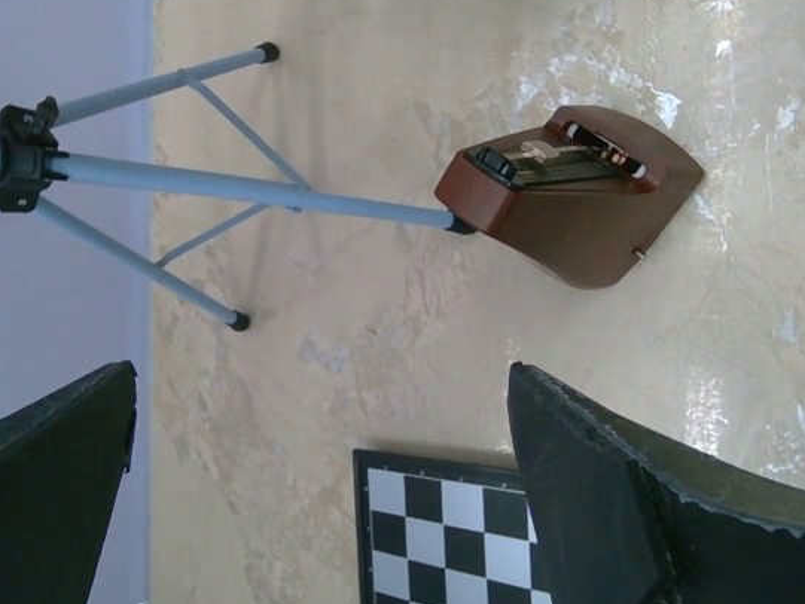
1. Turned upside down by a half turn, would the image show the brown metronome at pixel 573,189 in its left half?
Yes
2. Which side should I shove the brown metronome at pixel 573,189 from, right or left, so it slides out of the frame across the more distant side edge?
Right
